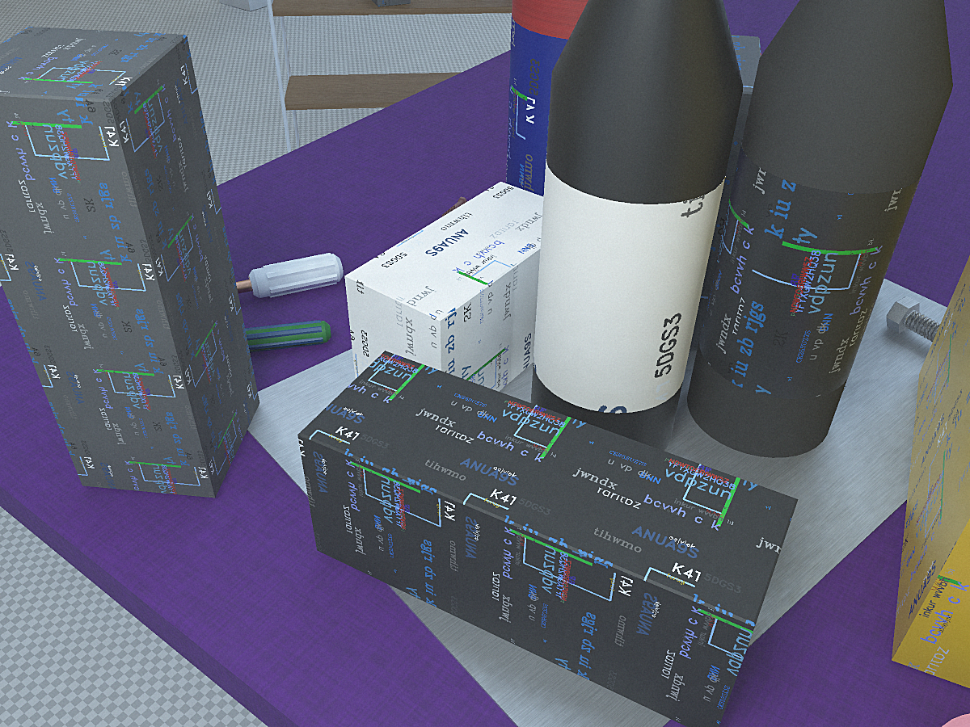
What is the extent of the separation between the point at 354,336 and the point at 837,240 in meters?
0.236

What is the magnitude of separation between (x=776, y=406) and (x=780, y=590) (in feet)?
0.298

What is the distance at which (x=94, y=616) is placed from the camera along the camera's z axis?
116.5 centimetres

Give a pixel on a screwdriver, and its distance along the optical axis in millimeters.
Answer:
[293,276], 542 millimeters

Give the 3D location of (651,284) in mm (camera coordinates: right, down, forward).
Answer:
(70, -33, 361)

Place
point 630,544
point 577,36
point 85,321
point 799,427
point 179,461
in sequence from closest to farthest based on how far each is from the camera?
point 630,544 < point 577,36 < point 85,321 < point 179,461 < point 799,427

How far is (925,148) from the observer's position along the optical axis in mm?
345

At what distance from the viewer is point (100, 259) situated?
33.1 cm

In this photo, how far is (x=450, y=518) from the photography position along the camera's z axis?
0.325 m

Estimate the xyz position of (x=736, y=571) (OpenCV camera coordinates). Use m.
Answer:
(0.086, 0.071, 0.293)

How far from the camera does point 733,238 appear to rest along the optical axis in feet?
1.290

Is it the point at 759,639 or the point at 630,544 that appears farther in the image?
the point at 759,639

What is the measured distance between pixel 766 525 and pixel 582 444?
7.5 cm

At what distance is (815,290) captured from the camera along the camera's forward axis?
14.83 inches

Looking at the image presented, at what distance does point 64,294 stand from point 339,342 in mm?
189

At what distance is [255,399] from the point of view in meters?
0.459

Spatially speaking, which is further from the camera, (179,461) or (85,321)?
(179,461)

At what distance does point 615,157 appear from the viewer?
0.328 meters
